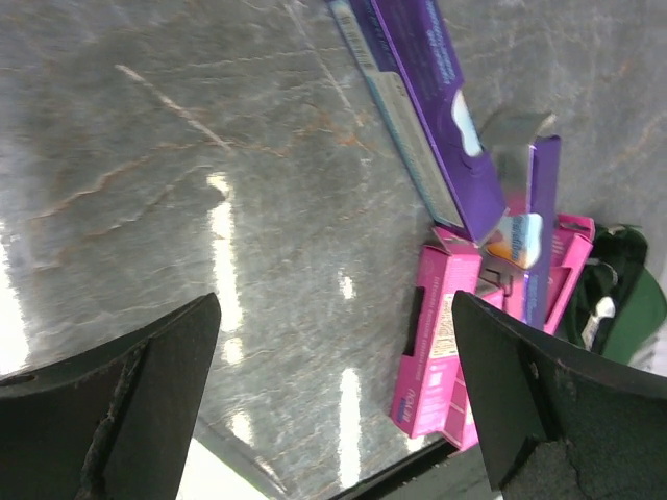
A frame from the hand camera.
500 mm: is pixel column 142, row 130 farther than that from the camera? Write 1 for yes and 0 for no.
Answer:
0
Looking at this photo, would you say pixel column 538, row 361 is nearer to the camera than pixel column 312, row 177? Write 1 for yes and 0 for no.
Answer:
1
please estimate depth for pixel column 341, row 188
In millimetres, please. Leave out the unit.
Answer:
274
